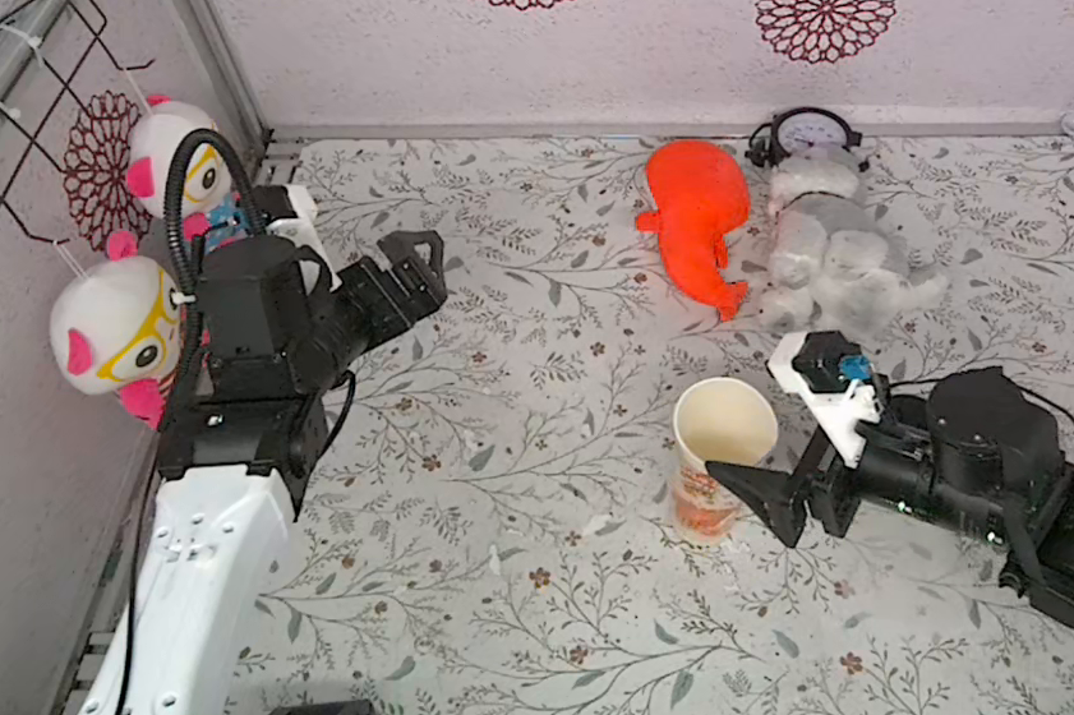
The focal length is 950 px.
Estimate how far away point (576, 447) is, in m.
0.959
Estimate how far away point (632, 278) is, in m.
1.091
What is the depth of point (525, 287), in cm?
108.7
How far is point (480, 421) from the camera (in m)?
0.980
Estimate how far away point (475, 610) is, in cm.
85.6
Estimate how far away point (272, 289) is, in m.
0.600
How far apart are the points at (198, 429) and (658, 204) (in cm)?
61.2
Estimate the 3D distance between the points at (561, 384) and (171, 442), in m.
0.485
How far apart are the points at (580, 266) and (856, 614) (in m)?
0.476
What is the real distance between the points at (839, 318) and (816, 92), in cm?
36.2
